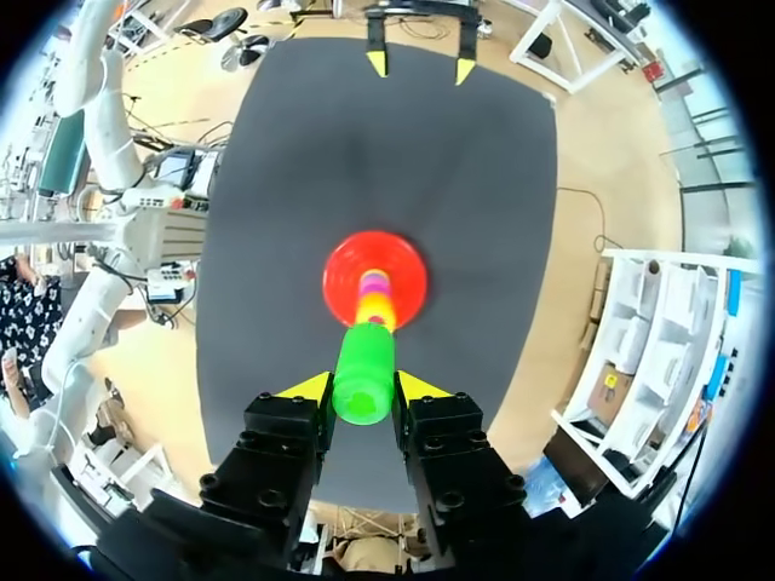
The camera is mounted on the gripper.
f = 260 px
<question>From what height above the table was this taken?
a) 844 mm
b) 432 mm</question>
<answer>b</answer>
